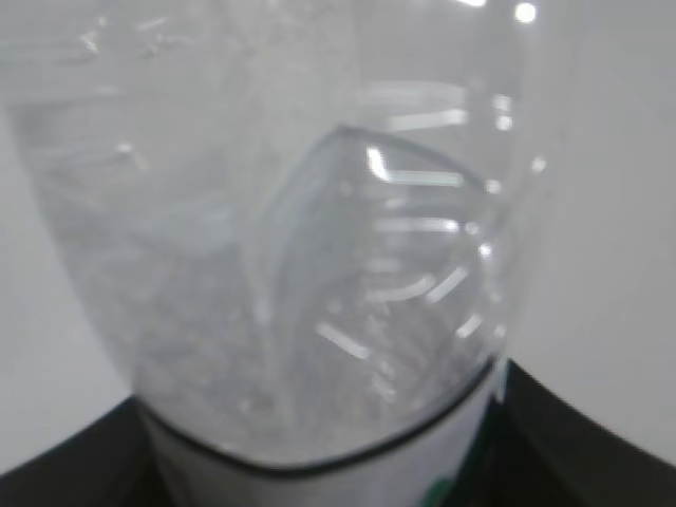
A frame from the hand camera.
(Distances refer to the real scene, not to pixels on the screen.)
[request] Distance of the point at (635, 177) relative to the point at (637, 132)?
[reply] Best guess: 3.8 cm.
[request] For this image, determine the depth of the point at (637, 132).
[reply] Around 36.2 cm.
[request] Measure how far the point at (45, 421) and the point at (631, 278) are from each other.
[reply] I'd say 38.5 cm.
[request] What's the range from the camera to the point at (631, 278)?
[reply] 32.0 cm, roughly.
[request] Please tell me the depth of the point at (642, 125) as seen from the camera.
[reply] Its depth is about 36.5 cm.
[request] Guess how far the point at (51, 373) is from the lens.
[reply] Depth: 35.0 cm.
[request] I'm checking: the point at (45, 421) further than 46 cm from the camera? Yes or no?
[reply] no
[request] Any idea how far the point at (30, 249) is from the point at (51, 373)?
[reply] Approximately 8.5 cm.
